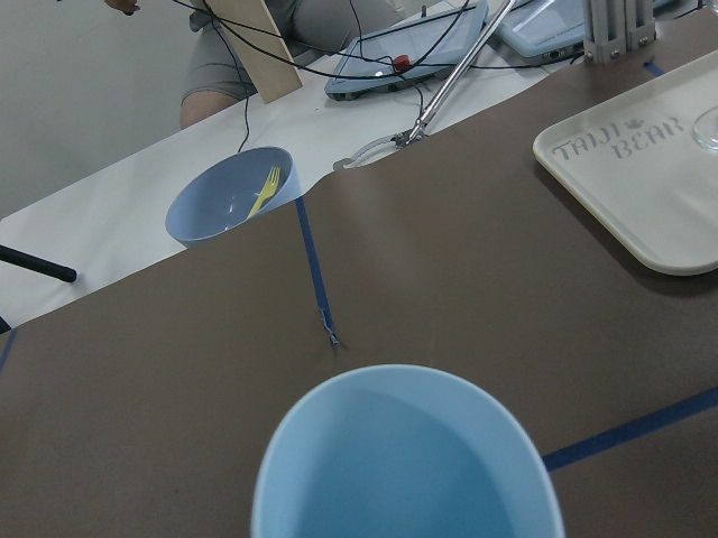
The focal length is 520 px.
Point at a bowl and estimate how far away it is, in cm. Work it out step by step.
Pixel: (215, 202)
Endpoints: (172, 236), (283, 150)
Size in pixels = √((283 - 172)² + (236 - 150)²) = 140 px
True size ≈ 19.3 cm
Depth = focal length × true size / size in pixels = 520 × 19.3 / 140 = 71.7 cm
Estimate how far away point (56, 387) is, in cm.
54.1
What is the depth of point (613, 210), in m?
0.422
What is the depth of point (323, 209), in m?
0.579
